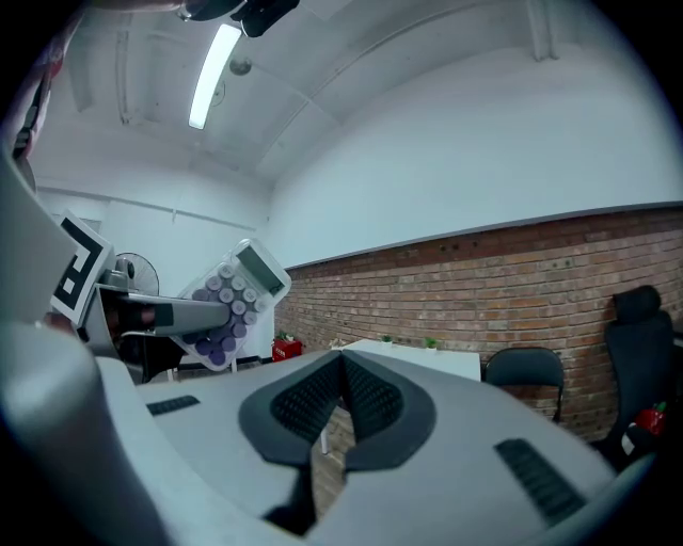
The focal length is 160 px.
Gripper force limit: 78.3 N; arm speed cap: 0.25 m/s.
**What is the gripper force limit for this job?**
78.3 N

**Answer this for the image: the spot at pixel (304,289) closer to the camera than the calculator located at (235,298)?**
no

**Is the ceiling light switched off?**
No, it is on

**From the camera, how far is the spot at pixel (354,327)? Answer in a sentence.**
The spot at pixel (354,327) is at a depth of 1.272m.

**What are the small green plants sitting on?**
A white table

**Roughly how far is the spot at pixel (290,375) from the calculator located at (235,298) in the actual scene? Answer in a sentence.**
The distance of the spot at pixel (290,375) from the calculator located at (235,298) is about 0.131m.

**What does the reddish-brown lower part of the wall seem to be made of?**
Brick

